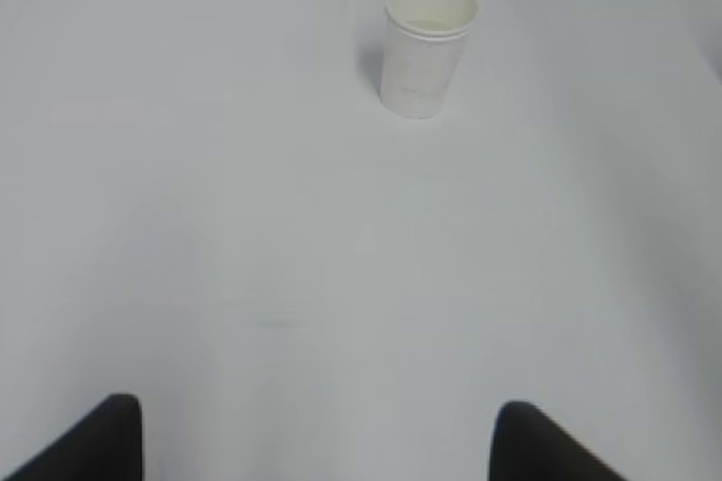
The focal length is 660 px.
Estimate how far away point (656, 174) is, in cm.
52.2
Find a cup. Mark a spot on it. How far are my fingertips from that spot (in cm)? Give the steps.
Where the fingertips would meet: at (323, 428), depth ≈ 12.0 cm
Cup: at (429, 12), depth ≈ 53.2 cm
Ahead = object depth - fingertip depth = 53.2 - 12.0 = 41.2 cm
Right of the fingertips ≈ 9.2 cm
Down from the fingertips ≈ -22.4 cm
Straight-line distance = √(ahead² + right² + down²) = √(41.2² + 9.2² + (-22.4)²) = 47.8 cm
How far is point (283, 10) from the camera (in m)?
0.633
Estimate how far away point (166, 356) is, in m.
0.392
